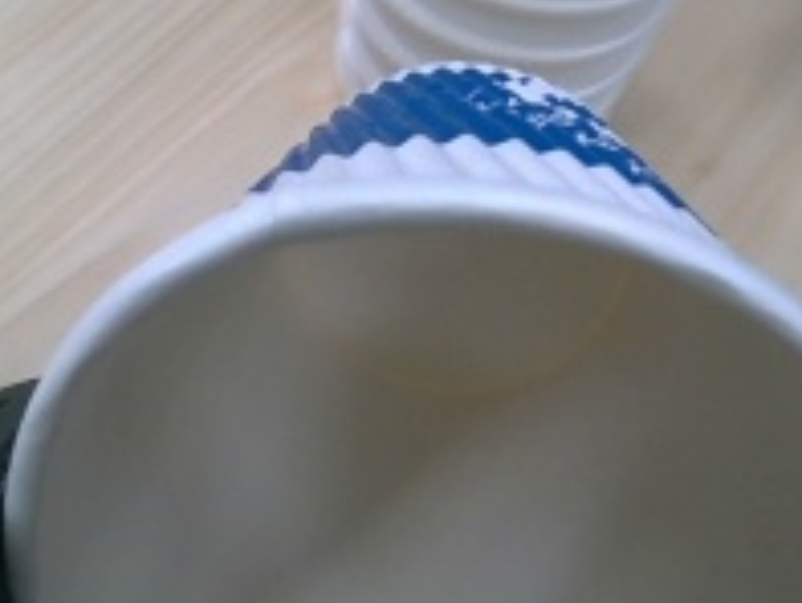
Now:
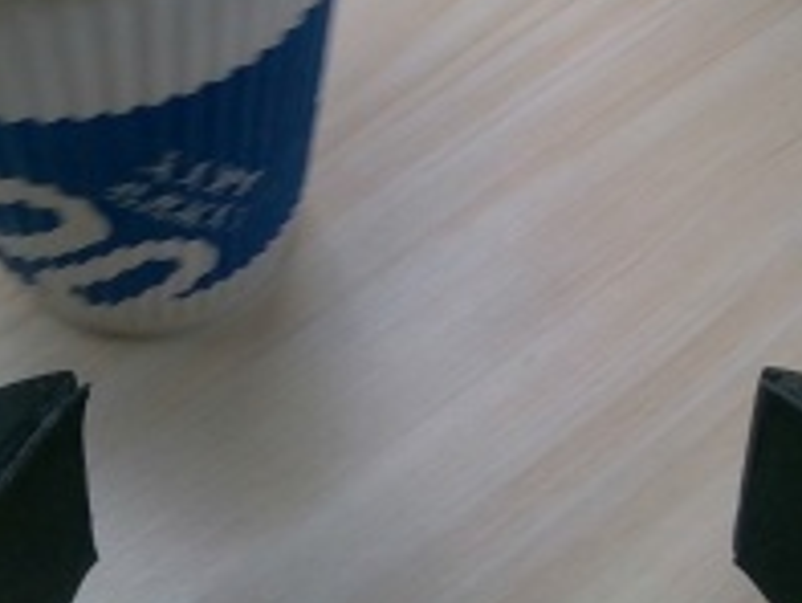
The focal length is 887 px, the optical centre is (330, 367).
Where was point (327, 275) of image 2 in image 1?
out of view
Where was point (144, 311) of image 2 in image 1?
out of view
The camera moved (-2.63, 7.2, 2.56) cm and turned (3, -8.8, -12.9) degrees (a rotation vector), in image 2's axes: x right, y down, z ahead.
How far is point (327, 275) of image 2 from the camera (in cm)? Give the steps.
Match in image 1: out of view, so can't triangulate
Depth by eye ≈ 16.9 cm
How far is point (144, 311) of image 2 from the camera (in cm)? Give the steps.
Match in image 1: out of view, so can't triangulate
Depth by eye ≈ 14.9 cm
